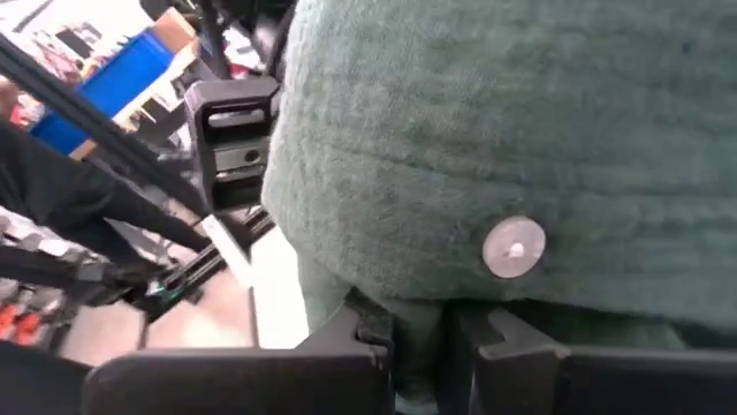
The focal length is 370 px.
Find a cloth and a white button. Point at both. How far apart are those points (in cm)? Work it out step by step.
Cloth: pixel (479, 111), depth ≈ 7.0 cm
White button: pixel (515, 238), depth ≈ 7.4 cm
Difference across the image ≈ 2.6 cm
Depth difference = 7.4 - 7.0 = 0.4 cm
Straight-line distance = sqrt(difference across the image^2 + depth difference^2) = sqrt(2.6^2 + 0.4^2) = 2.6 cm
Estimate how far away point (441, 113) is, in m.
0.071
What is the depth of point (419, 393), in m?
0.085
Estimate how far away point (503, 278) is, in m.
0.077
